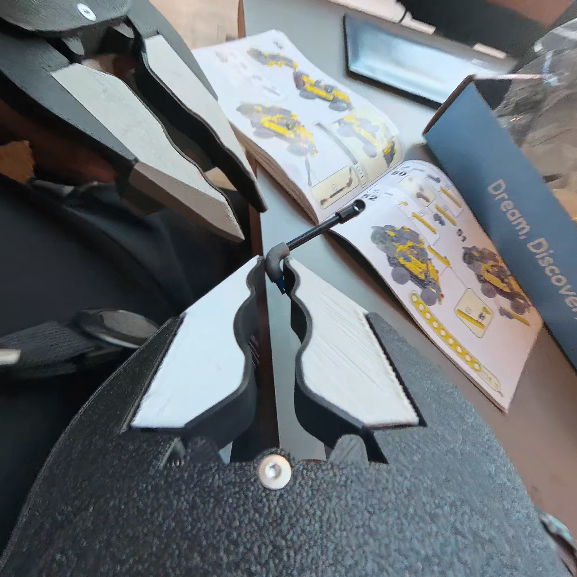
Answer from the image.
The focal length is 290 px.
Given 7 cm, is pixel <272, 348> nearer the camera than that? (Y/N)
N

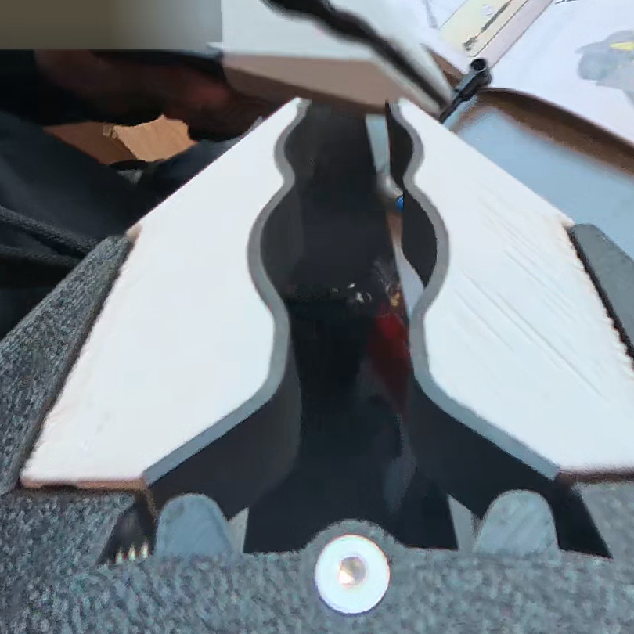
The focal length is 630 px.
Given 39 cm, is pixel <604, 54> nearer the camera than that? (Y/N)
Y

